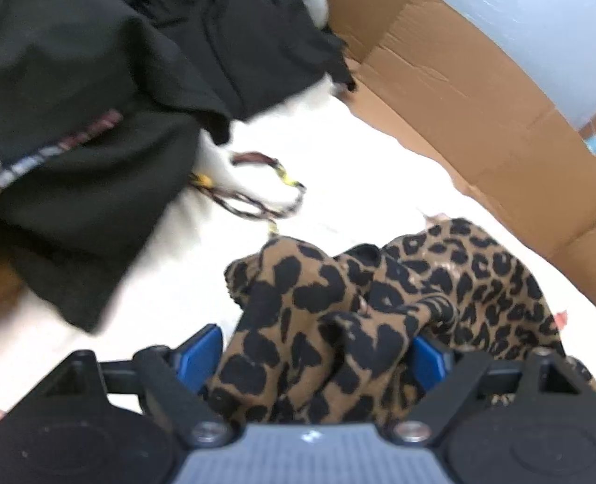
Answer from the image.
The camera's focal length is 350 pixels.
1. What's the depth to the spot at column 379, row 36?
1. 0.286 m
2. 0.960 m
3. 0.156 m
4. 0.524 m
4
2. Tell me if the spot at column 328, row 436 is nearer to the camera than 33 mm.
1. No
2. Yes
1
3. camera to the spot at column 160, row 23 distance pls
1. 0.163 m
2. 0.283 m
2
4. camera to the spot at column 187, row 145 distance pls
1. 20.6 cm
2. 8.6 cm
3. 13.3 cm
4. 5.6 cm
1
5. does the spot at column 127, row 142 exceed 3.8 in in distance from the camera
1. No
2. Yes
2
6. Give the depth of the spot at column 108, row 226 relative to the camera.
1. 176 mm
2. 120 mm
1
